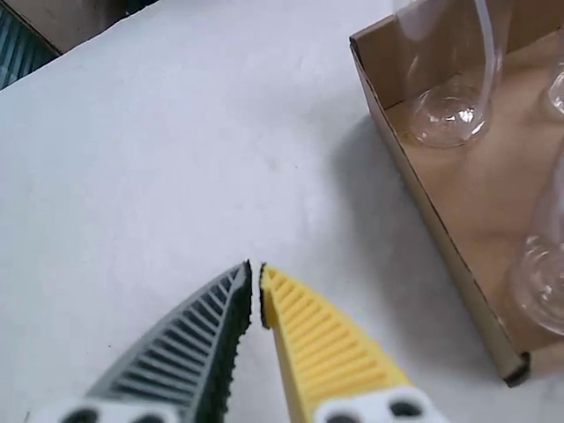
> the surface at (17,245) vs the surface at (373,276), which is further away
the surface at (17,245)
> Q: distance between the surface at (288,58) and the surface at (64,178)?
7 in
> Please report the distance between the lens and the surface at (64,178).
11 in
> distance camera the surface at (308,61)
10 in
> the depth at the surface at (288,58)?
10 in
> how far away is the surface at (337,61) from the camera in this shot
10 in
